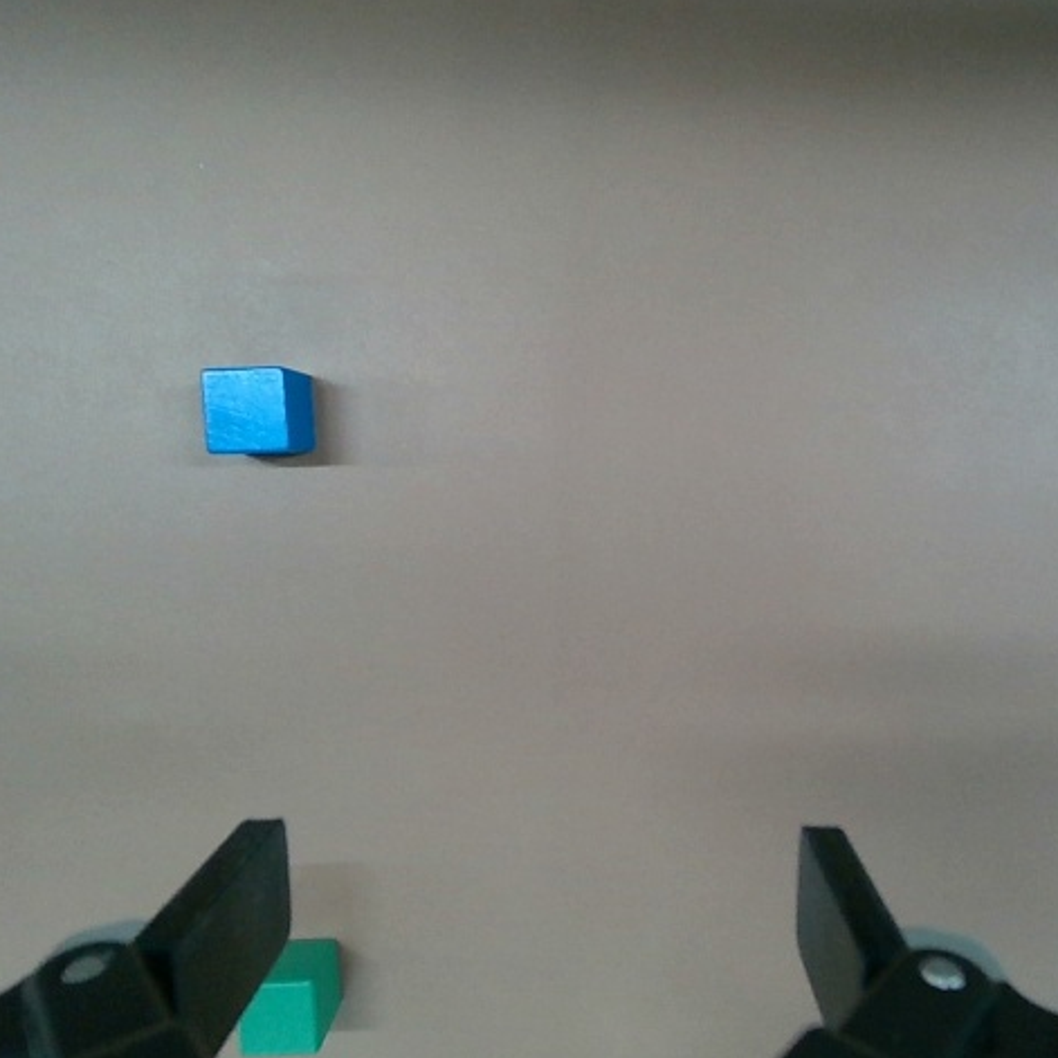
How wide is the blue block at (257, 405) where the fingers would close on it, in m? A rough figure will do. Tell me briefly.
Something like 0.06 metres.

